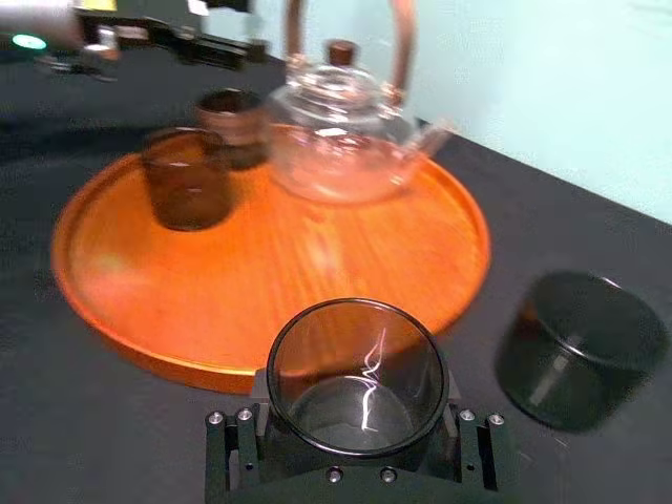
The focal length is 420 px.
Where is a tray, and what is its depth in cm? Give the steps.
Position in the image: (194, 305)
Edge pixels: (54, 271), (483, 278)
Span in the image = sqrt((483 - 54)**2 + (278 - 271)**2) = 429 px
Real span ~ 29.2 cm
Distance = focal length * real span / span in the image = 420 * 29.2 / 429 = 28.6 cm
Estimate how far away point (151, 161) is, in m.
0.30
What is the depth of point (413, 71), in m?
0.56
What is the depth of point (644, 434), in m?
0.22
